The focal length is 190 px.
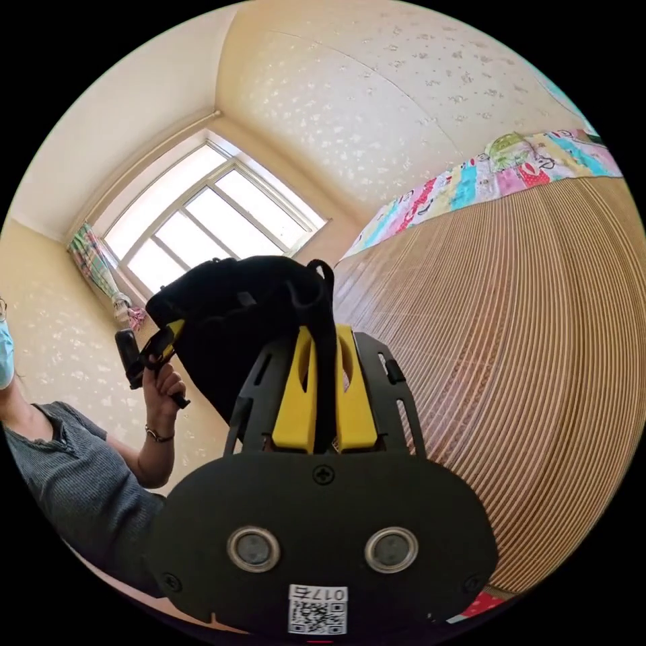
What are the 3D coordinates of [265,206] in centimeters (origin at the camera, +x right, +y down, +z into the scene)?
(-61.6, -130.6, 168.9)

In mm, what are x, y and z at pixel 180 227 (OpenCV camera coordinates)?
(-1457, -1047, 1403)

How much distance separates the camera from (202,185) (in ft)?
4.744

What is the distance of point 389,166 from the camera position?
3.507 ft

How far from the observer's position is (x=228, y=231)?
5.183ft

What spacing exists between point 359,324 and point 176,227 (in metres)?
2.083

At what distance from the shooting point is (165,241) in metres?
1.363

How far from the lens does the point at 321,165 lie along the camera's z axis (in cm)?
142.0

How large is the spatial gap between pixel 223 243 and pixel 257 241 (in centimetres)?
33.6

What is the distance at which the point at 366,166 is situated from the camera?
1.183m

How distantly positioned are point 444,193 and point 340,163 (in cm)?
115.6

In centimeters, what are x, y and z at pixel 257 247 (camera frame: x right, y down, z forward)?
(-65.4, -81.4, 169.0)

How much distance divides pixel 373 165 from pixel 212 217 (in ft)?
5.212

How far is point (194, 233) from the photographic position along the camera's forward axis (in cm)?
146.1

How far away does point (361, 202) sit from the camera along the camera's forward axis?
1.569 metres

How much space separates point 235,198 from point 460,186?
199.9cm

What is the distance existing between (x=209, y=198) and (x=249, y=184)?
0.468 metres

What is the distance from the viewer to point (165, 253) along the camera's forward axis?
4.500 feet
